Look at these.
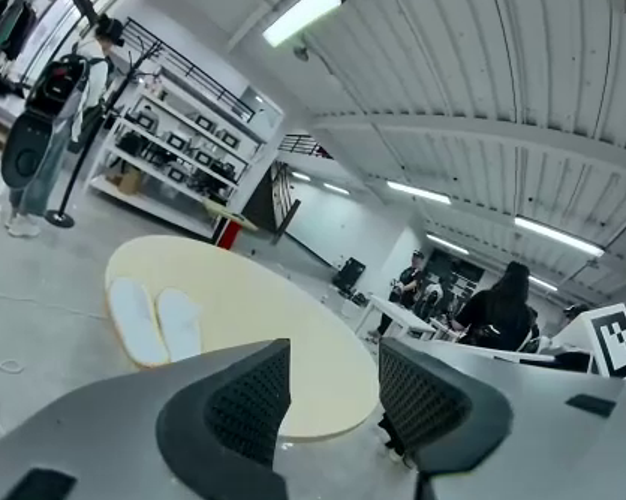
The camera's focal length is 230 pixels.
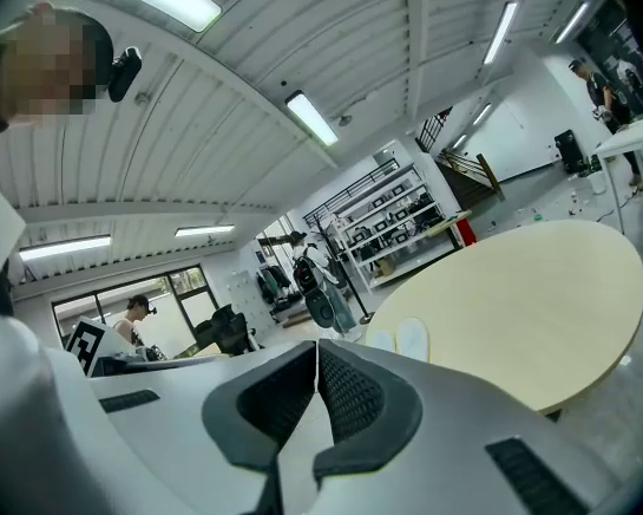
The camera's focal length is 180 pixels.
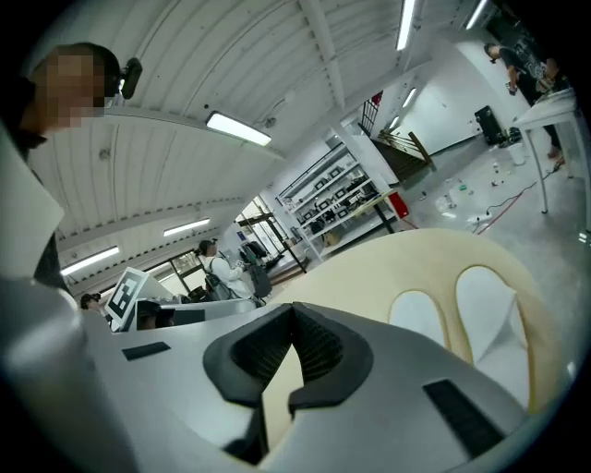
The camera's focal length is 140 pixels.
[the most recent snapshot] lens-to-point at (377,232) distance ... 2.7 m
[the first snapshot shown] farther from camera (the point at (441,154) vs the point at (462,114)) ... the point at (441,154)
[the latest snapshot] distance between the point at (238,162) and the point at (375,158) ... 4.2 m
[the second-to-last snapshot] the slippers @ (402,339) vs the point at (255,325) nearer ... the slippers @ (402,339)
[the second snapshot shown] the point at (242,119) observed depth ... 1.6 m
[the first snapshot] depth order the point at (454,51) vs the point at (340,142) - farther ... the point at (340,142)
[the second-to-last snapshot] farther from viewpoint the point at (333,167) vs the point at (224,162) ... the point at (333,167)
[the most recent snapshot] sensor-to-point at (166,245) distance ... 3.5 m
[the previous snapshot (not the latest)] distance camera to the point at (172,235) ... 3.0 m
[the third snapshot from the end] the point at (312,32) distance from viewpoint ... 1.9 m
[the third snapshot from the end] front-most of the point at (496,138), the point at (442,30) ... the point at (442,30)
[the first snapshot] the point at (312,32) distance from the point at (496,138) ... 2.3 m
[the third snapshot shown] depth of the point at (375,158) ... 3.9 m
